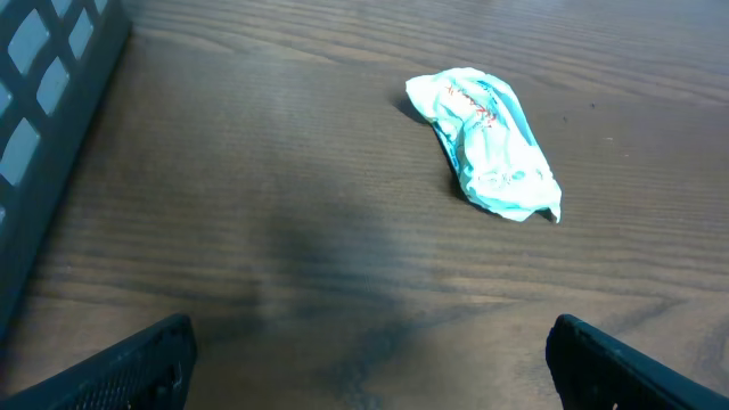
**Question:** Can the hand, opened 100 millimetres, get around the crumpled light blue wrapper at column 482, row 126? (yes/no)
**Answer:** yes

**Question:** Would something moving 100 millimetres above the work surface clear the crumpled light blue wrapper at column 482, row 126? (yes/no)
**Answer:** yes

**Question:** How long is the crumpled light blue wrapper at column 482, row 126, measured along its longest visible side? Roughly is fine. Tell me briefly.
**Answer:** Approximately 103 millimetres.

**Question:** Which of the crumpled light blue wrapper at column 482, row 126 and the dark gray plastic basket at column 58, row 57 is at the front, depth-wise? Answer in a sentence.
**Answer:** The dark gray plastic basket is the nearer one.

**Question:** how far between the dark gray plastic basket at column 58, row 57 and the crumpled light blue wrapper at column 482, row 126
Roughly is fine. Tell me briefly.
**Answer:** Roughly 207 millimetres in a straight line.

